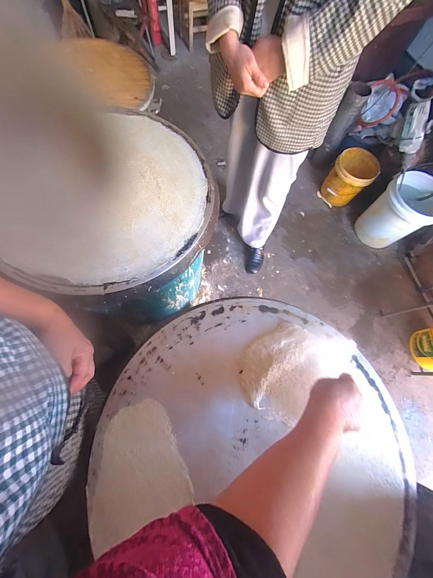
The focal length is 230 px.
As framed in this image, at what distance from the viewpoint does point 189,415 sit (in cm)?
45.3

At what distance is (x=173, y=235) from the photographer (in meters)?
0.606

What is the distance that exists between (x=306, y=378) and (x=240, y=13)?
33.73 inches

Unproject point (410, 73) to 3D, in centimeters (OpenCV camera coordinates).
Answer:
(114.5, -127.5, 133.4)

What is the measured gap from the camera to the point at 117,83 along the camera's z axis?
108.8cm

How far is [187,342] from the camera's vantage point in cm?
50.2

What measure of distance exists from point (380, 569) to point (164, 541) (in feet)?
1.704

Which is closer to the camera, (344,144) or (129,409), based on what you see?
(129,409)

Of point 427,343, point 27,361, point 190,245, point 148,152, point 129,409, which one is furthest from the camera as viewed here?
point 427,343

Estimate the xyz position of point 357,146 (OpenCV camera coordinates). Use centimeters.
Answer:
(90.8, -91.6, 145.7)

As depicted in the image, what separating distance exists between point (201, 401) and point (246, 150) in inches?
40.56

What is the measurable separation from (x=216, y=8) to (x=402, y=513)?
3.824 ft

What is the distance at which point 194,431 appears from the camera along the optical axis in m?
0.446

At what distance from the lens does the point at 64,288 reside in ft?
1.752

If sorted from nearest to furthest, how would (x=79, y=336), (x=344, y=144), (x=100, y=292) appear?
(x=79, y=336), (x=100, y=292), (x=344, y=144)

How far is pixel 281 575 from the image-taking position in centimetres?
17.4

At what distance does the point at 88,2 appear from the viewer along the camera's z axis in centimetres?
157.3

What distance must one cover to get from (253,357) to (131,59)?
1.463 m

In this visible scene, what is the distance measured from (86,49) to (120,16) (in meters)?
0.750

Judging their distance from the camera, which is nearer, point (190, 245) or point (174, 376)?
point (174, 376)

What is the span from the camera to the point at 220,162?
164.2 cm

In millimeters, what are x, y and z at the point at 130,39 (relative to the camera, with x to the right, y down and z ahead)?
(-680, -1974, 1788)

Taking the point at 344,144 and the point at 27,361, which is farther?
the point at 344,144
